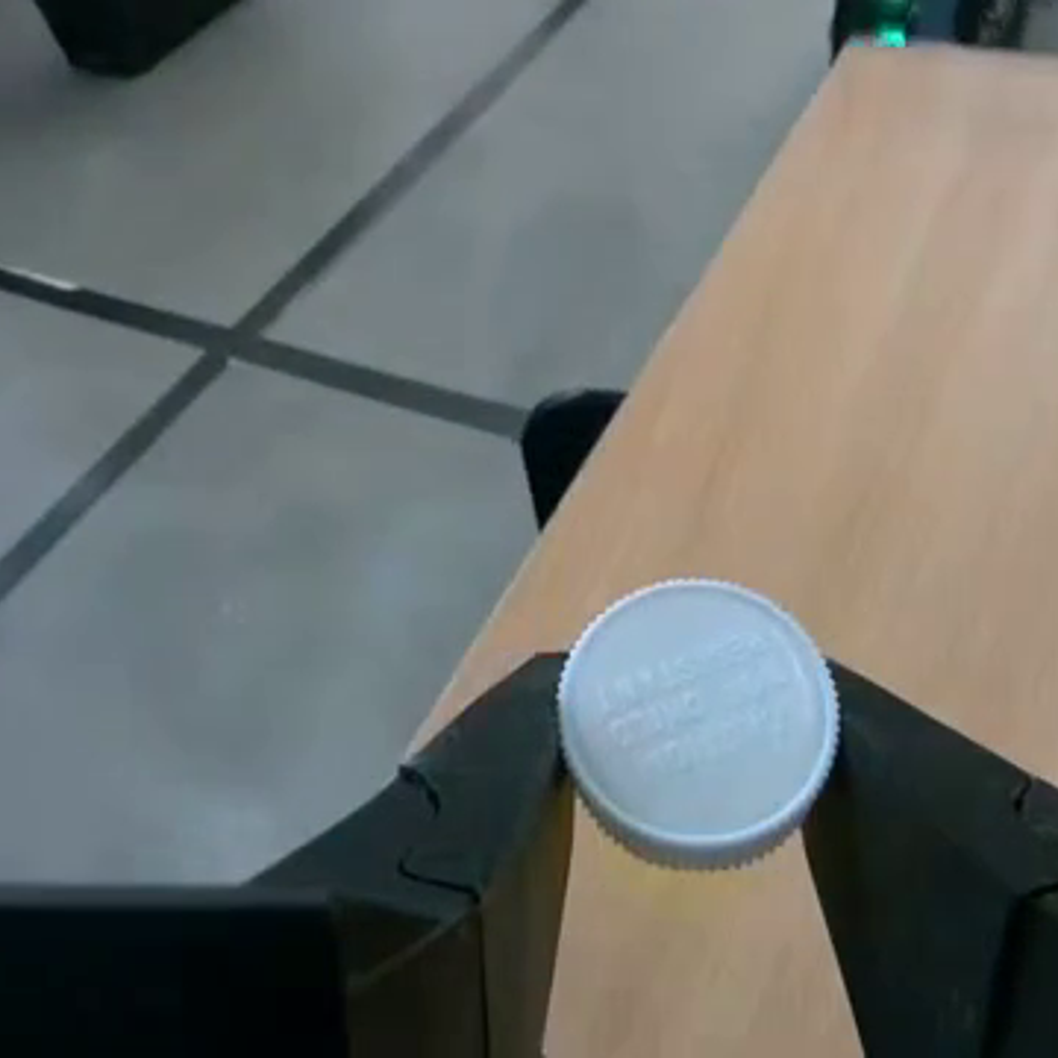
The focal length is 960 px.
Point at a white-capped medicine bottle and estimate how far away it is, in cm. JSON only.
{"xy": [697, 721], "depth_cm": 8.7}
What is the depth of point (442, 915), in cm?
5.1
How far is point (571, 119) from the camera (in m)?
2.232
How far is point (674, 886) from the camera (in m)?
0.183
